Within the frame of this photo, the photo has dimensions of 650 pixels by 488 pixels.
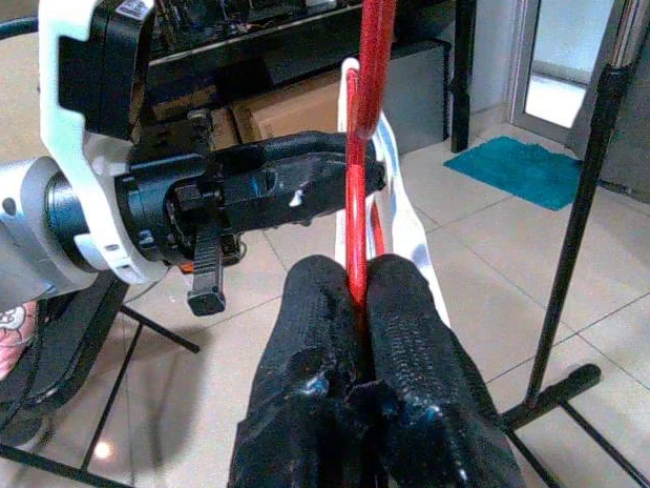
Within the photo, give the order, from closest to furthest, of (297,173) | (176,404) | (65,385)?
(297,173), (65,385), (176,404)

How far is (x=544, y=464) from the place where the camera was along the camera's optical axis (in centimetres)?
82.5

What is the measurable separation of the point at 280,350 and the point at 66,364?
0.90 m

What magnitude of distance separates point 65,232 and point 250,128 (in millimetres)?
1305

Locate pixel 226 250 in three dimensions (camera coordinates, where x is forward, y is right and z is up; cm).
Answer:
(18.7, -4.3, -0.3)

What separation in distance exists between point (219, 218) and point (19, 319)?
2.913 feet

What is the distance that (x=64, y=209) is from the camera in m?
0.17

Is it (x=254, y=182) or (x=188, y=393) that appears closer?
(x=254, y=182)

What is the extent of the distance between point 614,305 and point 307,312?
1184 mm

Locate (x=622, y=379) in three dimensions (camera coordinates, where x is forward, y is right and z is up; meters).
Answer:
(0.915, 0.644, -0.292)

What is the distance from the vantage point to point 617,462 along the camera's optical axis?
0.82 meters

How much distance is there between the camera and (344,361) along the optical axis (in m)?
0.07

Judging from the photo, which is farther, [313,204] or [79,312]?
[79,312]

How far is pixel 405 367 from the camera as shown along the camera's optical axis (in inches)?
2.47

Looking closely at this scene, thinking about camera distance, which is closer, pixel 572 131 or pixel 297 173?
pixel 297 173

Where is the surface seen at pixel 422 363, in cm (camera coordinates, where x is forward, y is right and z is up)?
(6.3, 1.5, -1.8)

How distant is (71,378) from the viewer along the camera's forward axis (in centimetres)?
78.8

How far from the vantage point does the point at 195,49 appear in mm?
1105

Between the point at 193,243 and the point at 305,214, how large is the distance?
4.8 cm

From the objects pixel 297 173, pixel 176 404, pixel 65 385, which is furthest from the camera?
pixel 176 404

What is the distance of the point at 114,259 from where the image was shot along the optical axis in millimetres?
167

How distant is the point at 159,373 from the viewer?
3.622 ft

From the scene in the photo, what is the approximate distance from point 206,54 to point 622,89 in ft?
3.14
